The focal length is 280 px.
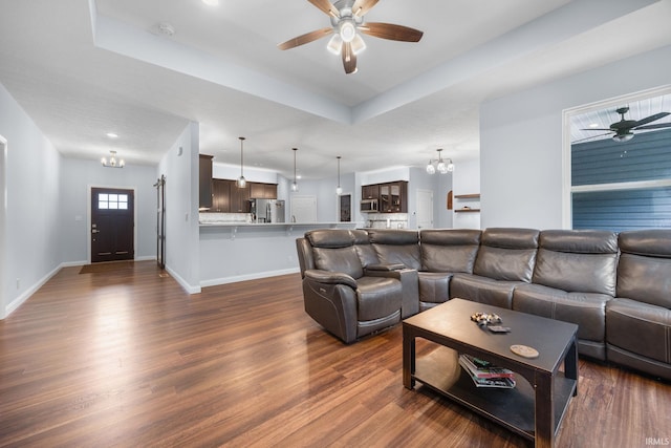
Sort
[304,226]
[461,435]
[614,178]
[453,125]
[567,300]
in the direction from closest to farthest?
[461,435] → [567,300] → [614,178] → [453,125] → [304,226]

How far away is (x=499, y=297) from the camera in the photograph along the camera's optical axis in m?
2.69

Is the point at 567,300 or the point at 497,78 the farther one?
the point at 497,78

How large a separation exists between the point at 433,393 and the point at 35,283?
239 inches

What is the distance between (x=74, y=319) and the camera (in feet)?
10.5

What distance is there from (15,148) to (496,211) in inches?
257

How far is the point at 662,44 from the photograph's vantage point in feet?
8.45

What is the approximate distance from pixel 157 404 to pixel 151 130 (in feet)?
15.1

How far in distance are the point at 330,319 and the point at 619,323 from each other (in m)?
2.22

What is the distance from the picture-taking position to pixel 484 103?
3.82 metres

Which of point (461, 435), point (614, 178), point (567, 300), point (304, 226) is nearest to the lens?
point (461, 435)

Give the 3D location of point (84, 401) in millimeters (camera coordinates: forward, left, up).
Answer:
(1766, 1604, -1132)

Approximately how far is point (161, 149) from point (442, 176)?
25.9 feet

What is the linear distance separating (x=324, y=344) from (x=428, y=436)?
4.08 feet

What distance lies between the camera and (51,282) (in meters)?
4.99

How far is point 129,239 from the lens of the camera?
7668 millimetres

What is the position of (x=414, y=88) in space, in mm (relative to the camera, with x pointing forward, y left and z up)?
(3625, -1038, 1774)

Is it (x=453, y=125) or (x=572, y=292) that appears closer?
(x=572, y=292)

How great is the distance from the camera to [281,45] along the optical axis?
7.68 ft

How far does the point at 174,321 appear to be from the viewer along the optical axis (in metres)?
3.15

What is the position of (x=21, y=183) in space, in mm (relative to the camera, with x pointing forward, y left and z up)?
(3900, 4431, 577)

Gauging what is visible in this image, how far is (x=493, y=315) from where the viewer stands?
189cm

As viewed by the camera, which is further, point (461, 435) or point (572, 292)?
point (572, 292)
